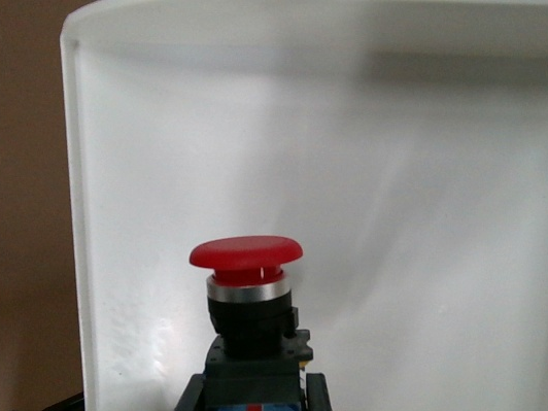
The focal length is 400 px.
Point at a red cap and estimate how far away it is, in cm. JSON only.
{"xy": [243, 262], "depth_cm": 13.2}
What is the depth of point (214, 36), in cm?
19.9
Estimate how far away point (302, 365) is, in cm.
14.2
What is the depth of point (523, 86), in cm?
20.6
